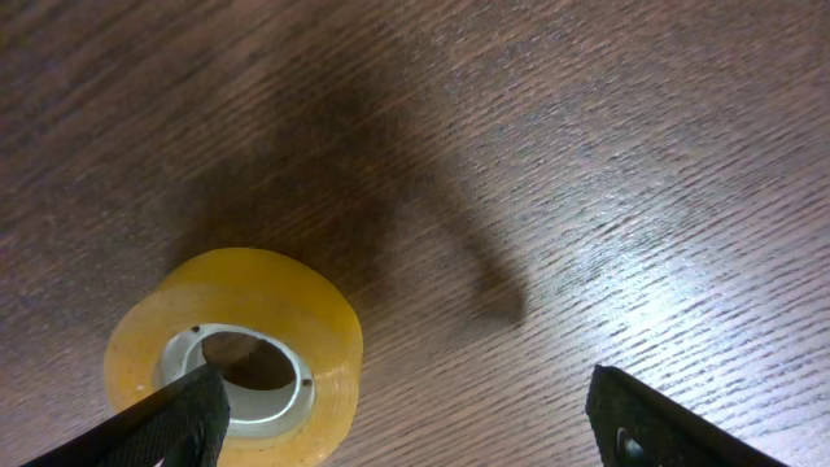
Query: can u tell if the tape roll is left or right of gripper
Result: left
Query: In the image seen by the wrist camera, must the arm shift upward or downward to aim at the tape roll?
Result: up
